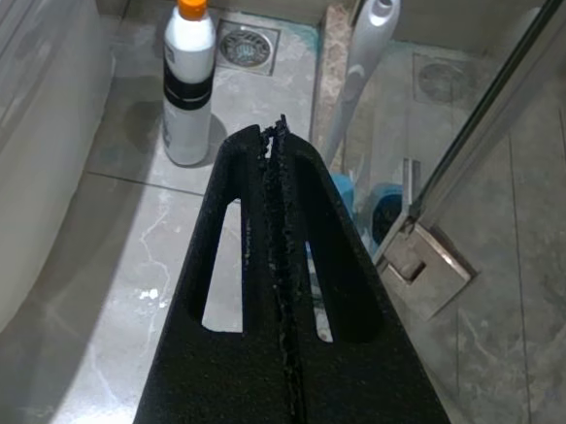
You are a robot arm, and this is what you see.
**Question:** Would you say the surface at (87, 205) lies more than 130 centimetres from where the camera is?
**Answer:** no

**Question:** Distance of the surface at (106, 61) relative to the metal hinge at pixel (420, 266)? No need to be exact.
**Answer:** 57 centimetres

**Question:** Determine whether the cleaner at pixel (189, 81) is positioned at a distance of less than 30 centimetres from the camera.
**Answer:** no

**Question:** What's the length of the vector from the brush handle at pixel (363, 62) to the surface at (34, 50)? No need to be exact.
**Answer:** 25 centimetres

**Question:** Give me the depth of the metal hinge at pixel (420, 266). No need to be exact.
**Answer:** 50 centimetres

